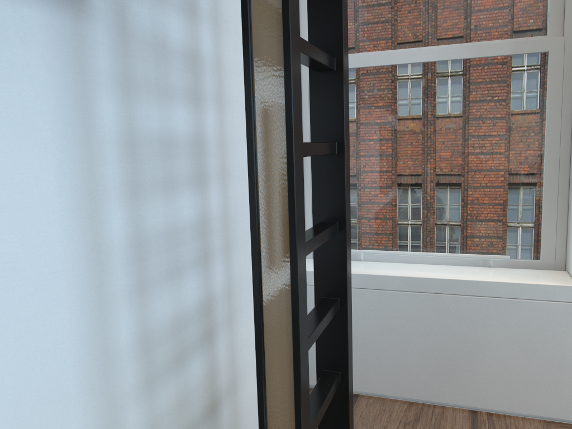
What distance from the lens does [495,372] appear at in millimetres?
2450

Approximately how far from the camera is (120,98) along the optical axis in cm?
138

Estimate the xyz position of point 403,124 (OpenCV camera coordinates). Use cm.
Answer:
(65, -50, 275)

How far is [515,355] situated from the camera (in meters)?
2.41

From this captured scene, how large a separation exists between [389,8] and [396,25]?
0.11 m

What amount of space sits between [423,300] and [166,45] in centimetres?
173

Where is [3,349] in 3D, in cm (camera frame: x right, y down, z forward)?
(-59, 28, 104)

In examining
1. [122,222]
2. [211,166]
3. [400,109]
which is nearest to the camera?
[122,222]

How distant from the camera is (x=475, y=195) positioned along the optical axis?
2.68m

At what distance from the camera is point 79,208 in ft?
4.07

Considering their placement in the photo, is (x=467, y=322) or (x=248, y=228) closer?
(x=248, y=228)

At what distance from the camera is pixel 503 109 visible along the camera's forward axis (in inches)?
101

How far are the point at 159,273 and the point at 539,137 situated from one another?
204 centimetres

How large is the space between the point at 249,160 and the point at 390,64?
71.5 inches

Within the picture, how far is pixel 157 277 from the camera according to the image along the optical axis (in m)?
1.56

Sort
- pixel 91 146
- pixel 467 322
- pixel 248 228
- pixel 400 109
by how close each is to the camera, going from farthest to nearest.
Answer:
1. pixel 400 109
2. pixel 467 322
3. pixel 248 228
4. pixel 91 146

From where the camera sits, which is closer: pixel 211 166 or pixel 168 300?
pixel 168 300

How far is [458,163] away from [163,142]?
1.73 metres

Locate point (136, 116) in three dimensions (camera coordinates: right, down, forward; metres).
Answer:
(-0.44, -0.29, 1.45)

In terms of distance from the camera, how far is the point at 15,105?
1.06 m

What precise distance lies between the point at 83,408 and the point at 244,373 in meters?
1.03

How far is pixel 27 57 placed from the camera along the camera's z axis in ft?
3.56

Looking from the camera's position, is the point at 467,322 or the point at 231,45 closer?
the point at 231,45
